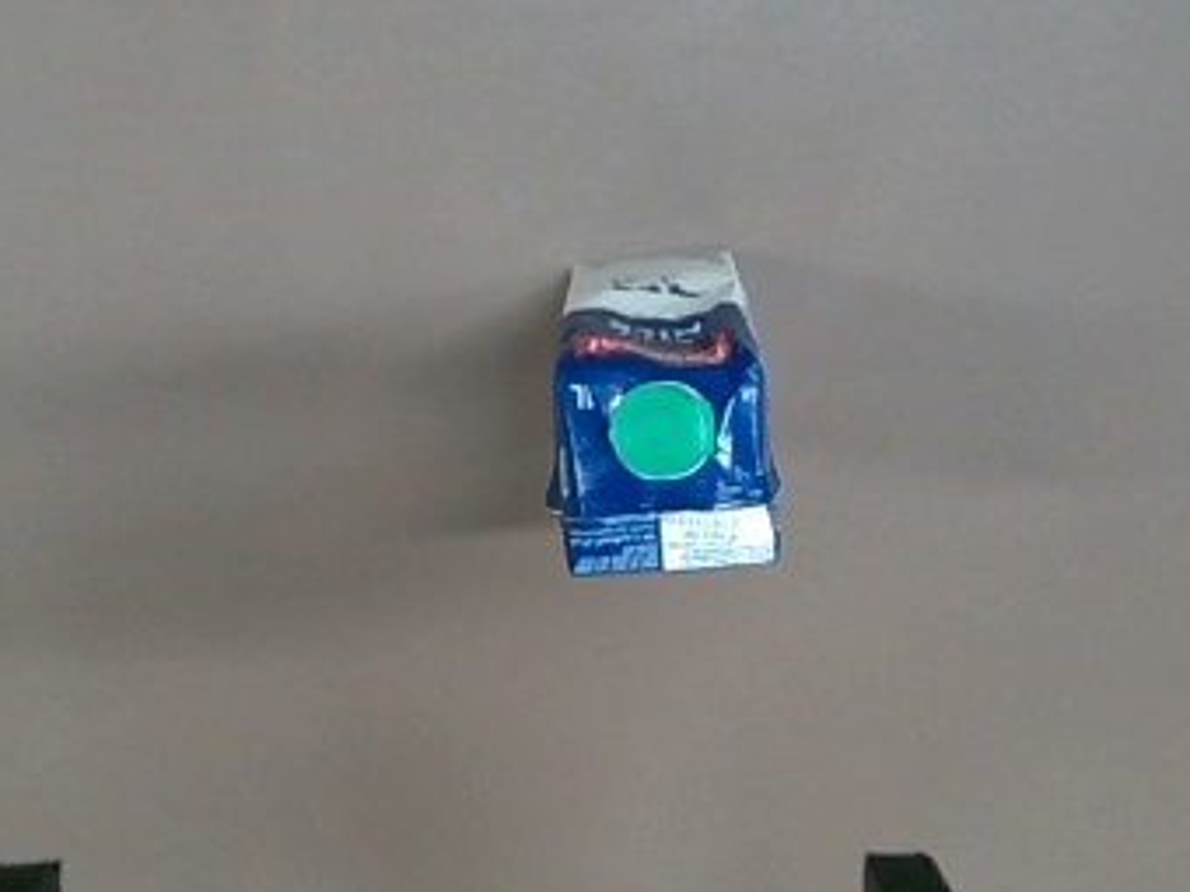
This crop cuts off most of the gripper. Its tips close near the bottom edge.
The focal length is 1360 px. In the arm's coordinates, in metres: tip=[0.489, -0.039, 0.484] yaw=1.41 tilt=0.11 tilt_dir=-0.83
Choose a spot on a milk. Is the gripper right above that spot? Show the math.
Milk: at (663, 425)
Spot straight below the gripper: (572, 387)
Error right in the picture ≈ 0.030 m
Error up in the picture ≈ -0.011 m
Picture right, in the arm's axes = (cos(yaw), sin(yaw)) = (cos(1.41), sin(1.41)) = (0.160, 0.987)
Picture up, in the arm's axes = (-sin(yaw), cos(yaw)) = (-0.987, 0.160)
Move = error right · picture right + error up · picture up = 0.030 · (0.160, 0.987) + (-0.011) · (-0.987, 0.160) = (0.016, 0.028) m
New position = tip + move = (0.489, -0.039) + (0.016, 0.028) = (0.505, -0.011) m
Length of the move = √(0.016² + 0.028²) = 0.032 m
Lined up (within 0.02 m)? 0.032 ≥ 0.02, so no
